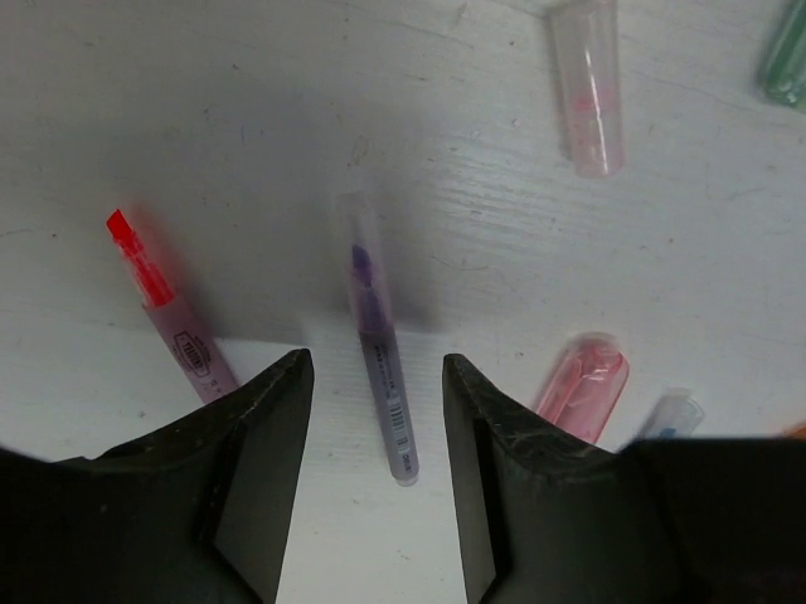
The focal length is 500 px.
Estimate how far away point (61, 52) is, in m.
0.105
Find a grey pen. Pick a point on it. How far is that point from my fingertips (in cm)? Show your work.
Where the fingertips would meet: at (375, 362), depth ~ 14.9 cm
Grey pen: at (368, 290), depth ~ 14.6 cm
Ahead = object depth - fingertip depth = 14.6 - 14.9 = -0.3 cm
Right of the fingertips ~ -0.2 cm
Down from the fingertips ~ -2.2 cm
Distance = sqrt(ahead**2 + right**2 + down**2) = sqrt((-0.3)**2 + (-0.2)**2 + (-2.2)**2) = 2.2 cm
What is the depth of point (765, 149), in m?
0.133
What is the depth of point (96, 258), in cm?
13.4
